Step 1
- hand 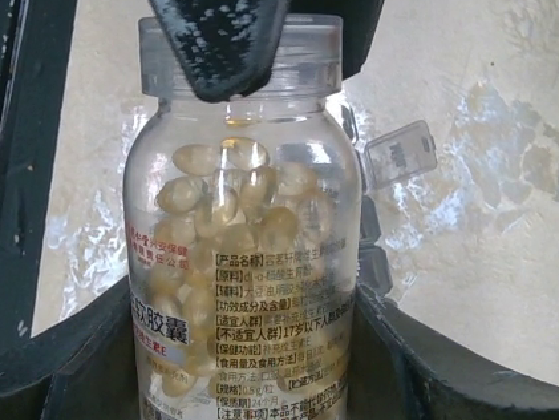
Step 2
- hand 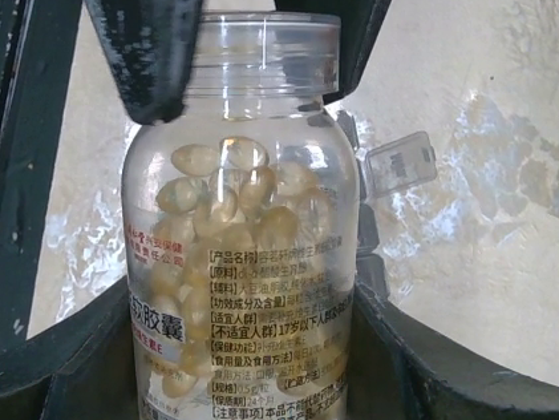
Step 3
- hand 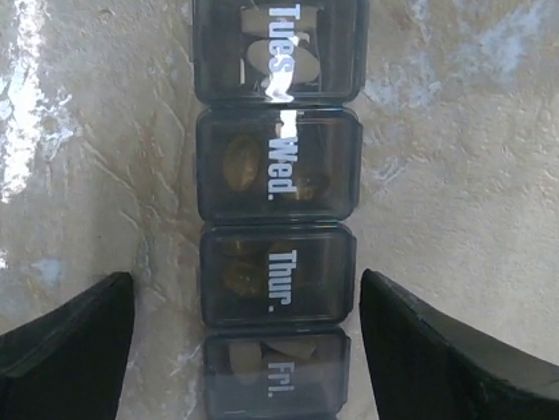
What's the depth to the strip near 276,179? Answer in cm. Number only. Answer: 12.5
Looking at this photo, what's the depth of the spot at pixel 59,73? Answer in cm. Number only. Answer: 13.1
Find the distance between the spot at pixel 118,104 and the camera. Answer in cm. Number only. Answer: 13.6
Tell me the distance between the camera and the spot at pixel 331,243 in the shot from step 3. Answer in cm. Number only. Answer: 13.2
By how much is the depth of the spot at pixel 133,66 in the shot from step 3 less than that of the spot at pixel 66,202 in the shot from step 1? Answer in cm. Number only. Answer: 17.1
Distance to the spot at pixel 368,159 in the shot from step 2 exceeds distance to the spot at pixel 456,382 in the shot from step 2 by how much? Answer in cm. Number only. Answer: 24.5
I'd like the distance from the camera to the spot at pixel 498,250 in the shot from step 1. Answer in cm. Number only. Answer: 31.1
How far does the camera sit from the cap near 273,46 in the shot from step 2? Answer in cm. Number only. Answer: 9.0
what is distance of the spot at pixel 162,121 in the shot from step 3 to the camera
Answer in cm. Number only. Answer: 13.9
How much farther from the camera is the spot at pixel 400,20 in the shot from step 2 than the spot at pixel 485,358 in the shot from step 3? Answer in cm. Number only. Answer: 26.7
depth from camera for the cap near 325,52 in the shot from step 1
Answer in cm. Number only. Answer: 9.6
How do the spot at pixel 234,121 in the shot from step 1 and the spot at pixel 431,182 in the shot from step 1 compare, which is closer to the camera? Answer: spot at pixel 234,121 in the shot from step 1
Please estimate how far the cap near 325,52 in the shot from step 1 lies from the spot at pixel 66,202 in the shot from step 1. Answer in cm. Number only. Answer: 25.1
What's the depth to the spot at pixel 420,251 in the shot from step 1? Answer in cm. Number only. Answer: 30.9
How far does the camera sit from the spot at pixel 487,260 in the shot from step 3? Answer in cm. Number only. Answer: 16.8
